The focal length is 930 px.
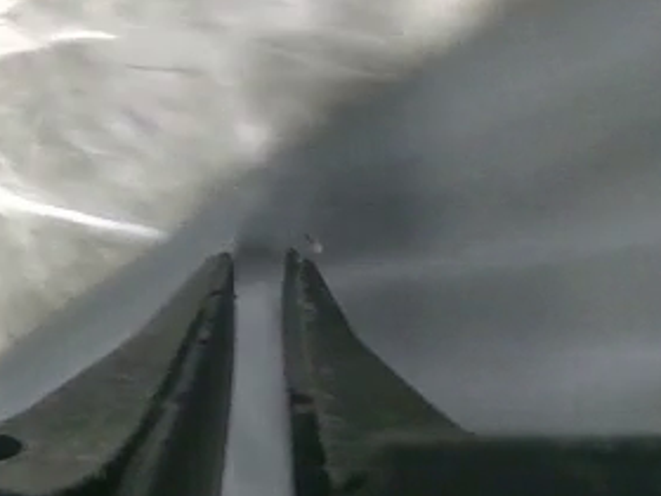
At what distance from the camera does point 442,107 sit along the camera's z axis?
0.159 metres

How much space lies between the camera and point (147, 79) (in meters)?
0.155

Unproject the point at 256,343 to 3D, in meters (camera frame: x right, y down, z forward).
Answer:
(-0.015, 0.019, 0.190)

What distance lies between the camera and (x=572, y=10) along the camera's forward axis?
14.8 cm

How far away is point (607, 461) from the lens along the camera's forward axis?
35mm

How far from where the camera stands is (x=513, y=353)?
192 millimetres

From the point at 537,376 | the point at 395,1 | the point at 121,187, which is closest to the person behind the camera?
the point at 395,1

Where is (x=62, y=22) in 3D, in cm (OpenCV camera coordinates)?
(-4.4, -3.7, 14.8)

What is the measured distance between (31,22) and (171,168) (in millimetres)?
35

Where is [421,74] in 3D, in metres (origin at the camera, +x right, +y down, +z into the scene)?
(0.015, -0.029, 0.155)

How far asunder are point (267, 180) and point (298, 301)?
4.9 centimetres

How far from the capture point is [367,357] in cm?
10.2

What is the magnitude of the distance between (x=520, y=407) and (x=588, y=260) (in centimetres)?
3.9

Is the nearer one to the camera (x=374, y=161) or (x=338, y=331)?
(x=338, y=331)

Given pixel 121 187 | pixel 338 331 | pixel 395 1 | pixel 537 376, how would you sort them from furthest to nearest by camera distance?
pixel 537 376 → pixel 121 187 → pixel 395 1 → pixel 338 331

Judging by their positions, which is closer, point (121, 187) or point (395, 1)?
point (395, 1)

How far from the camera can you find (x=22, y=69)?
153mm

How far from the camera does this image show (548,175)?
16.7 cm

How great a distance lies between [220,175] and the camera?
0.547 feet

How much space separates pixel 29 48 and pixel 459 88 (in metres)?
0.073

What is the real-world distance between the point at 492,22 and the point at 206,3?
4.6 centimetres

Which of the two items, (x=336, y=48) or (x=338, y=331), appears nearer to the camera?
(x=338, y=331)
